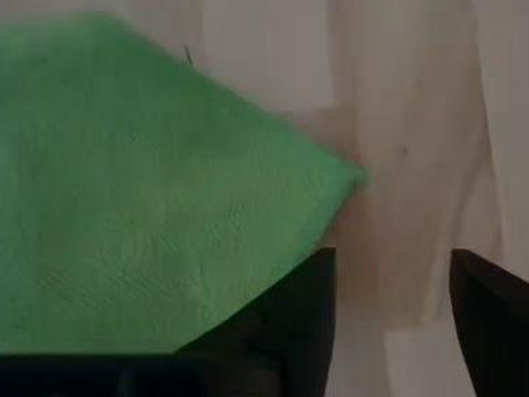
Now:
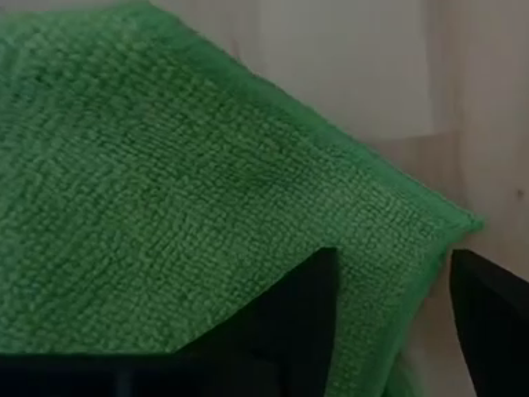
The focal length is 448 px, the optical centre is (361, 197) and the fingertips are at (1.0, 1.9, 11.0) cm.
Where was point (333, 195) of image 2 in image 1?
[254, 155]
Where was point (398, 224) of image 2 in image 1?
[306, 176]
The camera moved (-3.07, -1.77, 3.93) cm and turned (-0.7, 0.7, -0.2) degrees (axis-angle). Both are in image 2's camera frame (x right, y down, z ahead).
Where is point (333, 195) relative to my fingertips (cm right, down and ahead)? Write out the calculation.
In image 1: (254, 155)
Lens distortion: small
With the camera's turn undone = (254, 155) rotated by (0.7, -0.7, 0.2) degrees = (248, 149)
Disparity in x = 248 - 333 = -85 px
Pixels from centre = 248 - 361 = -113 px
Depth = (focal length * move right - pixels from centre * move ahead) / disparity = (448 * (-3.07) - (-113) * 3.93) / (-85) = (-1375.36 - (-444.09)) / (-85) = -931.27 / (-85) = 11.0 cm
Right of the camera = (x - centre x) * depth / focal length = (333 - 361) * 11.0 / 448 = -0.7 cm
Down from the camera = (y - centre y) * depth / focal length = (195 - 197) * 11.0 / 448 = 0.0 cm
From the fingertips = (right, down, depth) - fingertips = (-0.7, 0.0, 11.0) - (1.0, 1.9, 11.0) = (-1.7, -1.9, 0.0) cm
Between the fingers? no
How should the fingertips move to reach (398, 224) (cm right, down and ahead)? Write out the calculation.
In image 1: (306, 176)
Lens distortion: small
With the camera's turn undone = (306, 176) rotated by (0.7, -0.7, 0.2) degrees = (300, 170)
Disparity in x = 300 - 398 = -98 px
Pixels from centre = 300 - 361 = -61 px
Depth = (focal length * move right - pixels from centre * move ahead) / disparity = (448 * (-3.07) - (-61) * 3.93) / (-98) = (-1375.36 - (-239.73)) / (-98) = -1135.63 / (-98) = 11.6 cm
Right of the camera = (x - centre x) * depth / focal length = (398 - 361) * 11.6 / 448 = 1.0 cm
Down from the camera = (y - centre y) * depth / focal length = (224 - 197) * 11.6 / 448 = 0.7 cm
From the fingertips = (right, down, depth) - fingertips = (1.0, 0.7, 11.6) - (1.0, 1.9, 11.0) = (0.0, -1.2, 0.6) cm
Between the fingers? maybe
